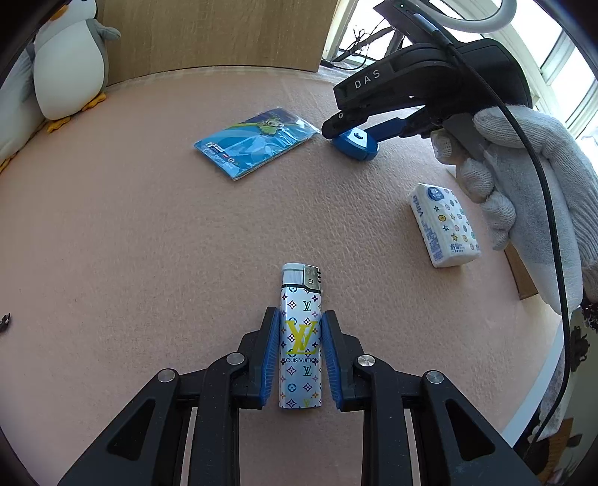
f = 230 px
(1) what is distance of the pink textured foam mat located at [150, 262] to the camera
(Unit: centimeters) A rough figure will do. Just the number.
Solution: 12
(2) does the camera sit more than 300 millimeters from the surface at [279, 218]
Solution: Nope
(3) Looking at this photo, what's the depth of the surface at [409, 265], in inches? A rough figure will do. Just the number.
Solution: 7
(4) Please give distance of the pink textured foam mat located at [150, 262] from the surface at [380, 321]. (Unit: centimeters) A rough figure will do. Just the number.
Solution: 15
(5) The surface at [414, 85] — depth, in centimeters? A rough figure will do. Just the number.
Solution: 10
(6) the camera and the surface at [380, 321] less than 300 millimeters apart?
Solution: Yep
